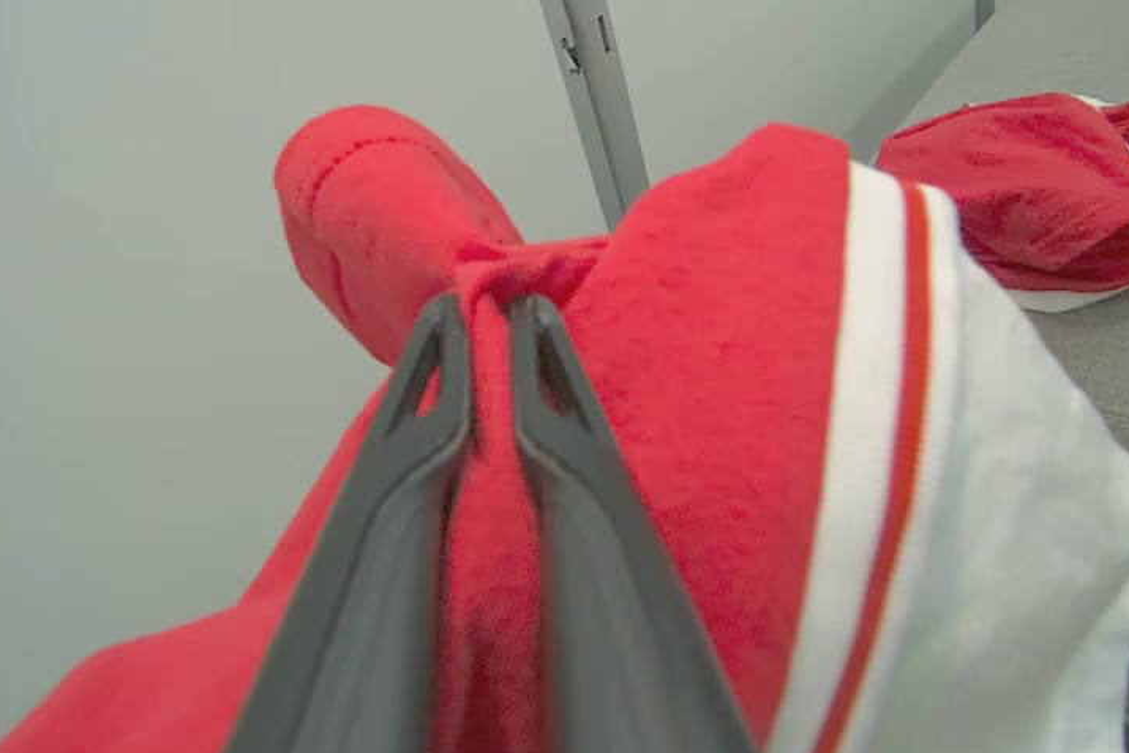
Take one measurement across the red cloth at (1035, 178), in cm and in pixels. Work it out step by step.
Physical size ≈ 12.2 cm
Endpoints: (1006, 101), (1077, 290)
Apparent size = √((1077 − 1006)² + (290 − 101)²) = 202 px
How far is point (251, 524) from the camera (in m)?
0.56
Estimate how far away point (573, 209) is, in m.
0.72
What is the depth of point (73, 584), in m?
0.48
